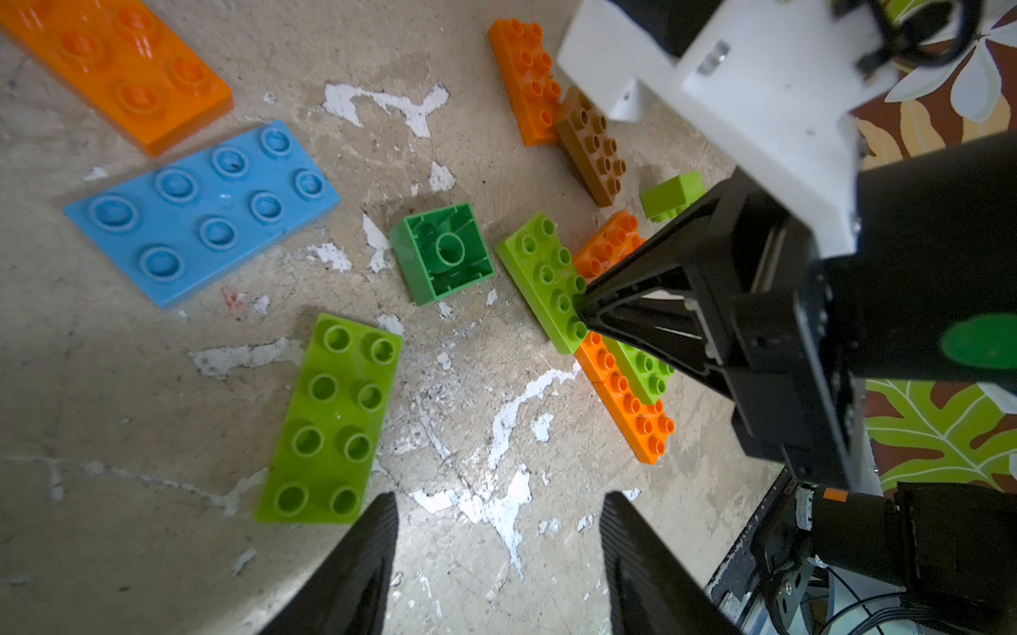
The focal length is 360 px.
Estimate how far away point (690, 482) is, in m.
0.258
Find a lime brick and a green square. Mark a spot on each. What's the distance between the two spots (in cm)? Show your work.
Lime brick: pixel (534, 256), depth ≈ 17.5 cm
Green square: pixel (319, 474), depth ≈ 11.7 cm
Gap in the image plane ≈ 10.7 cm
Depth gap = 17.5 - 11.7 = 5.8 cm
Total distance = √(gap in the image plane² + depth gap²) = √(10.7² + 5.8²) = 12.2 cm
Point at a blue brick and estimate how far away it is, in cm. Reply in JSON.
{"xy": [196, 217], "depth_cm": 10.8}
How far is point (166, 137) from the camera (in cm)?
10.9
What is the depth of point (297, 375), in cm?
12.7
